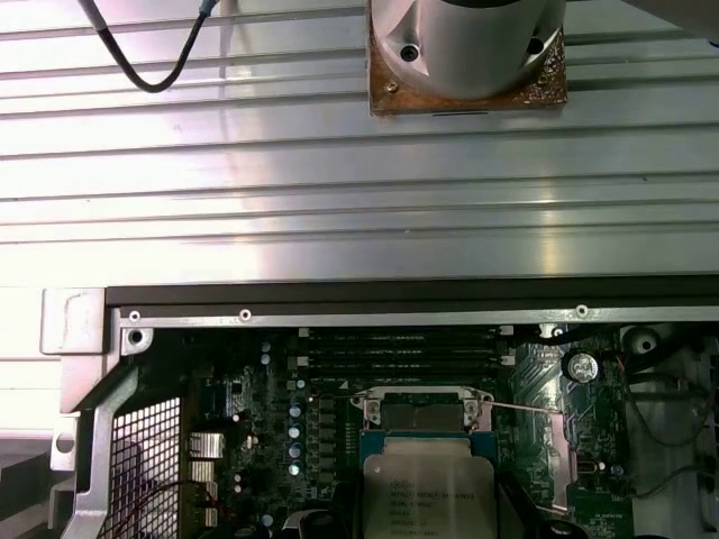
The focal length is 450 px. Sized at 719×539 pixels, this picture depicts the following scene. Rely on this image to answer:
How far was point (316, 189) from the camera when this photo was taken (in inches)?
14.36

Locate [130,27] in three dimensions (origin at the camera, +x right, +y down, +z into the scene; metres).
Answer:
(-0.198, -0.216, 0.381)

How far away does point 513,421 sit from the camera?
32.0cm

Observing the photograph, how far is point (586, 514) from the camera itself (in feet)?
1.013

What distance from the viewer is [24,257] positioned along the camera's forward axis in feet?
1.211

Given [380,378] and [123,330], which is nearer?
[123,330]

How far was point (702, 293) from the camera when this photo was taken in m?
0.176

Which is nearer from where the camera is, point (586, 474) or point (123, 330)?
point (123, 330)

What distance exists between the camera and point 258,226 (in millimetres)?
363

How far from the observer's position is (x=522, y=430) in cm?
31.9

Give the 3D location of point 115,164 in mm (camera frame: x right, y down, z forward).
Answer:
(-205, -94, 371)

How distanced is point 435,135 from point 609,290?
226 millimetres

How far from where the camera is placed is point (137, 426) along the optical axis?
24.8 cm

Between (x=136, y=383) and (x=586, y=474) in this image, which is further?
(x=586, y=474)

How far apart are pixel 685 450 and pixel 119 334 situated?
1.243ft

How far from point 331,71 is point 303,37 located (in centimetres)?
3.8

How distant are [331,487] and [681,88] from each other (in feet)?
1.378

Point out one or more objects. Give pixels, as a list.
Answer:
- thin wire lever (522, 408)
